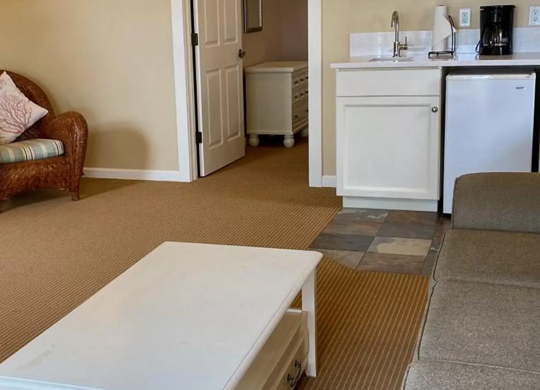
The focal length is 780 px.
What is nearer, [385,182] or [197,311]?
[197,311]

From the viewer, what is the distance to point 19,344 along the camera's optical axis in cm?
293

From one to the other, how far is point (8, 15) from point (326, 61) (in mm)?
2457

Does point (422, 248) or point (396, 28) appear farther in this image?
point (396, 28)

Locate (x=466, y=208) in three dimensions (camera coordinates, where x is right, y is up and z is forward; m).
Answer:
(0.66, -0.04, 2.71)

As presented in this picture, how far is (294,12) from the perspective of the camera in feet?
27.3

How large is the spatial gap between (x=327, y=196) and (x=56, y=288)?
2126 mm

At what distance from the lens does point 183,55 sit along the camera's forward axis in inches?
216

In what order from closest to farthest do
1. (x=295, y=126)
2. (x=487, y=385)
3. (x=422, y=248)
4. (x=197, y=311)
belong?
(x=487, y=385) → (x=197, y=311) → (x=422, y=248) → (x=295, y=126)

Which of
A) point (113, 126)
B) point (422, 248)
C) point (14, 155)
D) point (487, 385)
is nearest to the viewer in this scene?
point (487, 385)

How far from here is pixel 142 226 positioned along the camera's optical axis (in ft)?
14.9

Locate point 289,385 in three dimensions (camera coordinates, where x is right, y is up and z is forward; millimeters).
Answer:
(55, -577, 2404)

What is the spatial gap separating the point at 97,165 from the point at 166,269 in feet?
11.8

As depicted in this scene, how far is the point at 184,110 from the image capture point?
18.3ft

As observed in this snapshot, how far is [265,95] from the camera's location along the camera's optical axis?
690 cm

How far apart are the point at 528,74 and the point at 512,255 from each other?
85.3 inches

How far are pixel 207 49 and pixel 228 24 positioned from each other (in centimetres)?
45

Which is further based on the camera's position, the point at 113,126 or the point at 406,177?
the point at 113,126

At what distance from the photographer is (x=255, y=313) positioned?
2.11 m

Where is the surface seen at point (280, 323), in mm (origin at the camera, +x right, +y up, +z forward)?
(30, -408, 2515)

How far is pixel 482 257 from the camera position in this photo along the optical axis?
2.37 m

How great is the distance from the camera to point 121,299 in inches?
88.5

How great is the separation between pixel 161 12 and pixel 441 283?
12.4 ft
